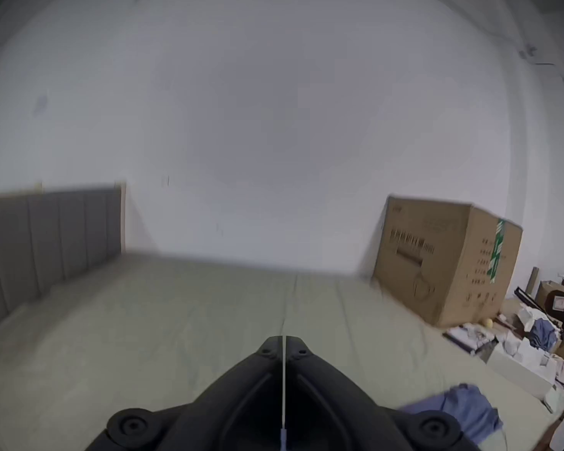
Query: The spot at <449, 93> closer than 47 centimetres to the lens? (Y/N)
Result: N
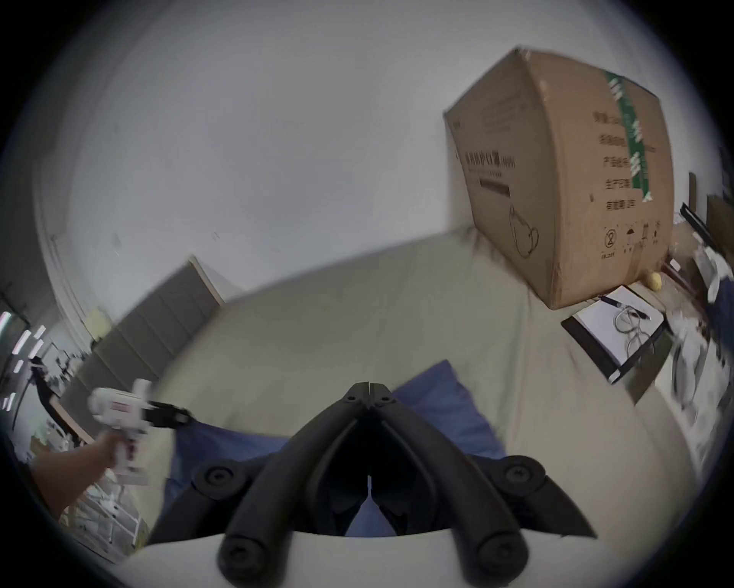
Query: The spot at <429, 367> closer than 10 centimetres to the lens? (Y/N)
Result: N
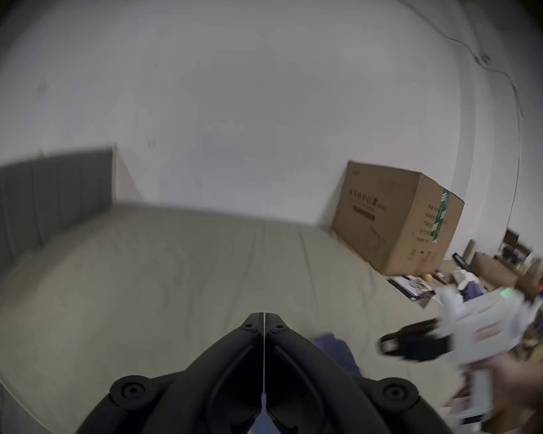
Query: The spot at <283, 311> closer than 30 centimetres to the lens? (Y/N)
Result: N
